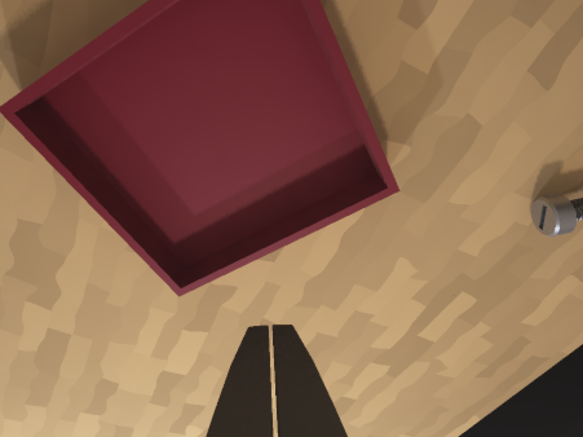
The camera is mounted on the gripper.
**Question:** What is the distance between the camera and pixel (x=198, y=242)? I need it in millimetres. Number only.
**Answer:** 284

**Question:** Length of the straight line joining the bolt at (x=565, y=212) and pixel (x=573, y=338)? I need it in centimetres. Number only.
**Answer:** 20

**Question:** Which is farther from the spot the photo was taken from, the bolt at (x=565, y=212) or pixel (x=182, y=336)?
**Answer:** pixel (x=182, y=336)

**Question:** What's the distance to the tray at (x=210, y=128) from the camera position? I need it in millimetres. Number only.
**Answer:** 239

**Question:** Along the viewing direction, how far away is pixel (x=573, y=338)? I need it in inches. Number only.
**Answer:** 16

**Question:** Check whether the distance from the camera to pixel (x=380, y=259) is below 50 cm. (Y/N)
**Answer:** Y

